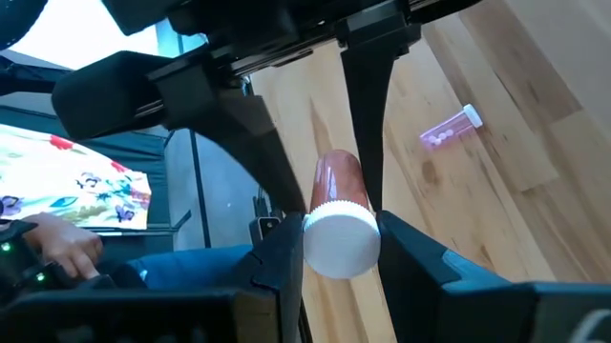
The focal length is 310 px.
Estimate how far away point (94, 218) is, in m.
1.665
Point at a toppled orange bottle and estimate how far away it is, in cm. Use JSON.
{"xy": [340, 225], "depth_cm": 9.6}
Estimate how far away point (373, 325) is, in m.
0.389
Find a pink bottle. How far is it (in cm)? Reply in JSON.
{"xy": [465, 122], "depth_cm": 34.6}
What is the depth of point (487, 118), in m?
0.336
